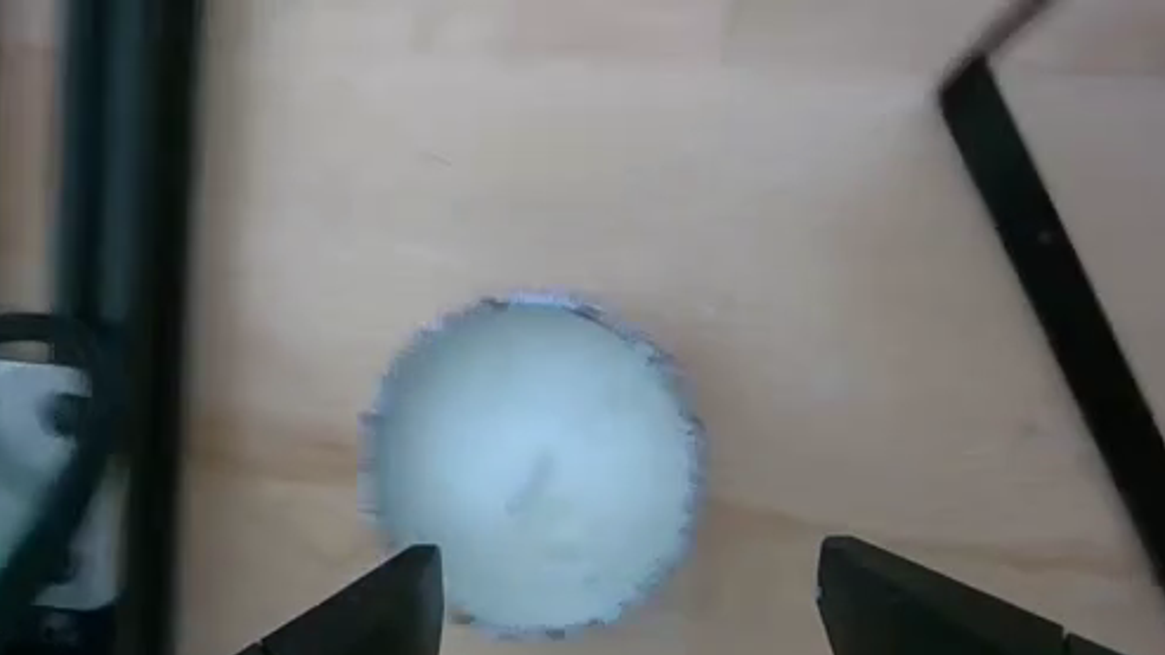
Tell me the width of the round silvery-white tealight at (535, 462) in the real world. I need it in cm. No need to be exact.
6 cm

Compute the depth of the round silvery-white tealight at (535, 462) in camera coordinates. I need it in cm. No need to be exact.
13 cm

